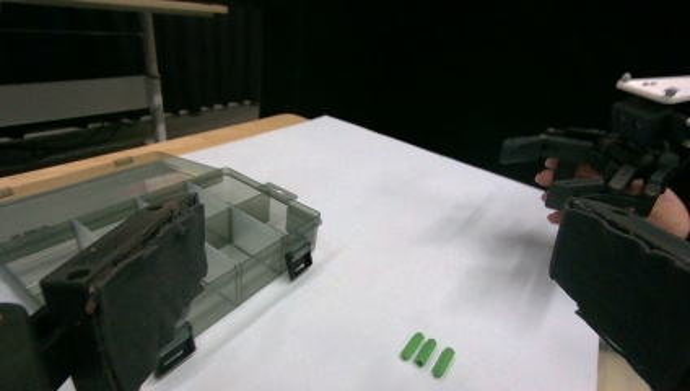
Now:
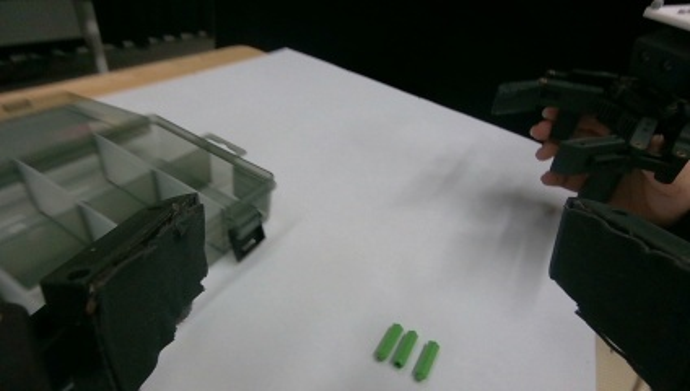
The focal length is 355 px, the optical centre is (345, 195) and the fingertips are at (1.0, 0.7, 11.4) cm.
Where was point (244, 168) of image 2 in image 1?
[297, 209]
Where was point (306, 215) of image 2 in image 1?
[345, 248]
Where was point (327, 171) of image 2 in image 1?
[363, 214]
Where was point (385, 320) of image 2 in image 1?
[410, 330]
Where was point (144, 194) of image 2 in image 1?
[219, 228]
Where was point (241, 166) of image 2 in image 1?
[294, 207]
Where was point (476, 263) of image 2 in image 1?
[489, 290]
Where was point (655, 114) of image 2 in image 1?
[633, 163]
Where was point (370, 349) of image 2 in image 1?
[396, 351]
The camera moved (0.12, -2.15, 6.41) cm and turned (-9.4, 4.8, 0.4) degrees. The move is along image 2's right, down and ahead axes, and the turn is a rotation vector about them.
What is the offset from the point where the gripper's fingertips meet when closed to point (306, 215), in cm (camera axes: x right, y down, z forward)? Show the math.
In image 1: (345, 248)
Lens distortion: small
Without the rotation = (345, 248) rotated by (9.4, -4.8, -0.4) degrees = (315, 190)
Shift in y = 190 - 215 = -25 px
Pixels from centre = 190 - 195 = -5 px
Depth = (focal length * move down - pixels from centre * move ahead) / shift = (355 * (-2.15) - (-5) * 6.41) / (-25) = (-763.25 - (-32.05)) / (-25) = -731.2 / (-25) = 29.2 cm
Right of the camera = (x - centre x) * depth / focal length = (306 - 345) * 29.2 / 355 = -3.2 cm
Down from the camera = (y - centre y) * depth / focal length = (215 - 195) * 29.2 / 355 = 1.6 cm
From the fingertips = (right, down, depth) - fingertips = (-3.2, 1.6, 29.2) - (1.0, 0.7, 11.4) = (-4.2, 0.9, 17.8) cm
Between the fingers? no
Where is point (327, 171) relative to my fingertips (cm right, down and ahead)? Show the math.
In image 1: (363, 214)
Lens distortion: small
Without the rotation = (363, 214) rotated by (9.4, -4.8, -0.4) degrees = (333, 156)
Shift in y = 156 - 171 = -15 px
Pixels from centre = 156 - 195 = -39 px
Depth = (focal length * move down - pixels from centre * move ahead) / shift = (355 * (-2.15) - (-39) * 6.41) / (-15) = (-763.25 - (-249.99)) / (-15) = -513.26 / (-15) = 34.2 cm
Right of the camera = (x - centre x) * depth / focal length = (327 - 345) * 34.2 / 355 = -1.7 cm
Down from the camera = (y - centre y) * depth / focal length = (171 - 195) * 34.2 / 355 = -2.3 cm
From the fingertips = (right, down, depth) - fingertips = (-1.7, -2.3, 34.2) - (1.0, 0.7, 11.4) = (-2.7, -3.0, 22.8) cm
Between the fingers? no
